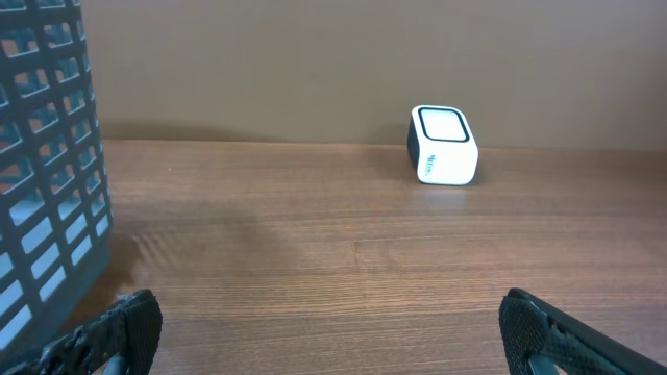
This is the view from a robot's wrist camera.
Question: How much distance separates the camera from the scanner at 444,145 (inches)?
Answer: 19.8

Question: From pixel 569,259, how far is the basket at 47,177 (inches)?
Answer: 20.0

Question: Camera distance of the basket at 47,177 (inches)?
Answer: 9.1

